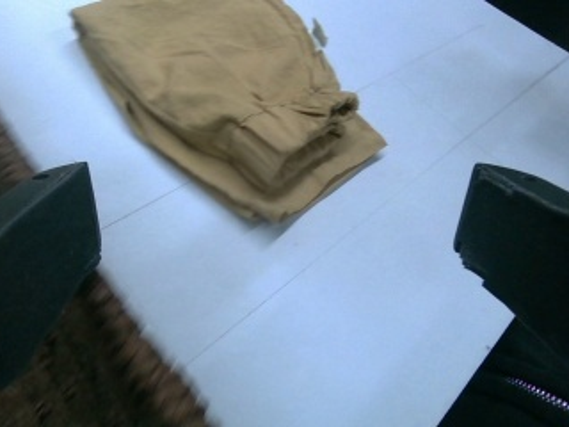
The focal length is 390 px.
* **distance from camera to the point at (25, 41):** 28 cm.
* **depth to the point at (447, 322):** 25 cm.
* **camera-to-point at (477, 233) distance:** 9 cm.
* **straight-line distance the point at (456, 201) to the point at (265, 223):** 15 cm.
